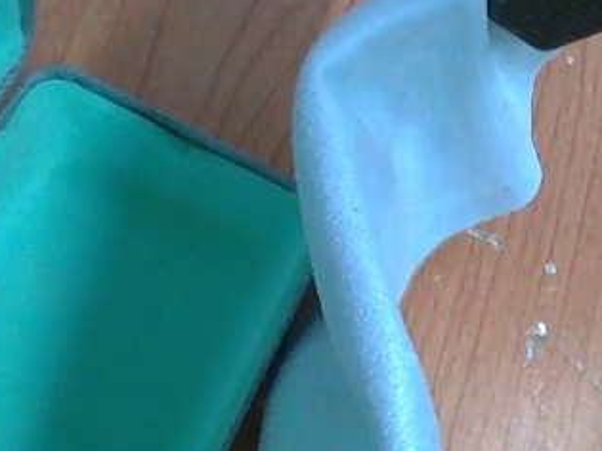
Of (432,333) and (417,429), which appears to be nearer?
(417,429)

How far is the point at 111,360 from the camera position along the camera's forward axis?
0.150m

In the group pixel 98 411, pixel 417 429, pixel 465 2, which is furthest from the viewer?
pixel 98 411

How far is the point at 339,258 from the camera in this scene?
0.340 feet

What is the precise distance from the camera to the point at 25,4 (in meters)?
0.143

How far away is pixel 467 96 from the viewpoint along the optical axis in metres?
0.134

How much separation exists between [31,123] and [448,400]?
104mm

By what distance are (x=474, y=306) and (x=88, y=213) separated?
88 mm

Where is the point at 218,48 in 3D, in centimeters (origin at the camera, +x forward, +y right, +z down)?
(18.4, -1.9, -4.1)

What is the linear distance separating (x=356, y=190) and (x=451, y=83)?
1.42 inches

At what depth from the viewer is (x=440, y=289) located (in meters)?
0.175

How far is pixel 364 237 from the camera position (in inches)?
4.16

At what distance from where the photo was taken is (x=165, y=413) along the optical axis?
0.148 m

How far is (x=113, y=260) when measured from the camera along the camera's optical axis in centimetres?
15.6

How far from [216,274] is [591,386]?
9.4 cm

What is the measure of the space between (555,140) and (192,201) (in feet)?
0.329

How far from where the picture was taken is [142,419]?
0.483ft

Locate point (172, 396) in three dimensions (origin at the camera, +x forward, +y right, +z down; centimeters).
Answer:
(14.9, -2.5, 3.4)

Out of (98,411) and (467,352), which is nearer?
(98,411)

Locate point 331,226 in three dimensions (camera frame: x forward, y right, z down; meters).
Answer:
(0.105, 0.004, 0.000)

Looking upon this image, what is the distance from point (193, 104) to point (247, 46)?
2.1 centimetres

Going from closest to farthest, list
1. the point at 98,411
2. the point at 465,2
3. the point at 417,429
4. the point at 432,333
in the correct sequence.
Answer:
the point at 417,429, the point at 465,2, the point at 98,411, the point at 432,333

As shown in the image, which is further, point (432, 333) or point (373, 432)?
point (432, 333)
